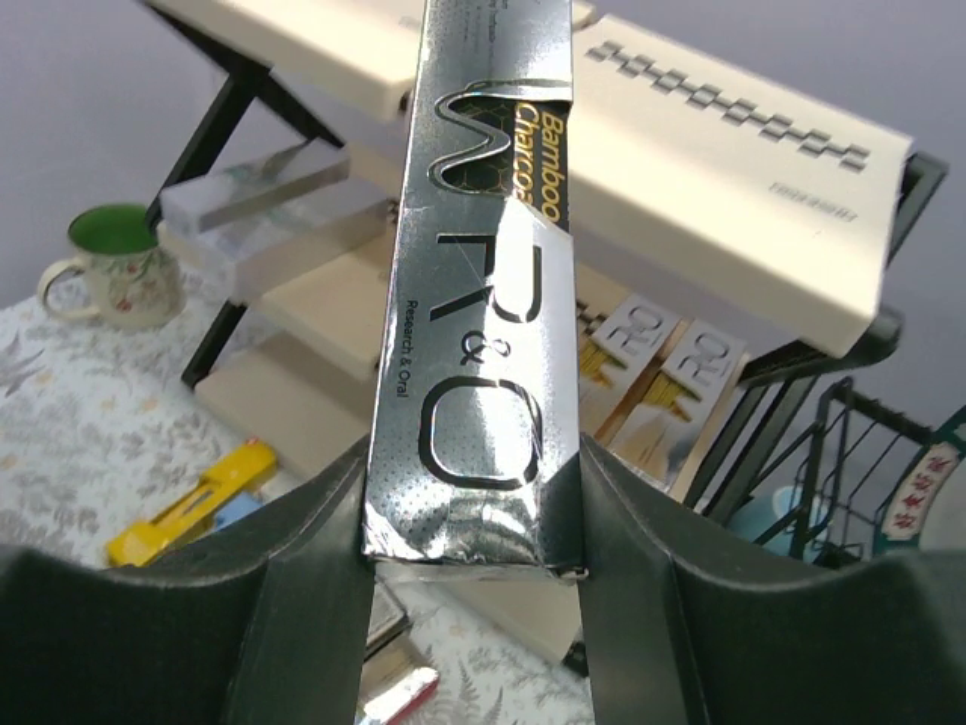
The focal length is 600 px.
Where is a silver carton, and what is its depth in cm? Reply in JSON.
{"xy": [474, 476], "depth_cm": 12.1}
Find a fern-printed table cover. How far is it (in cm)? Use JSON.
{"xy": [106, 437], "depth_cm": 60.3}
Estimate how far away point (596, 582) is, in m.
0.103
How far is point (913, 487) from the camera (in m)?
0.465
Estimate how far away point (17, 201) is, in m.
0.680
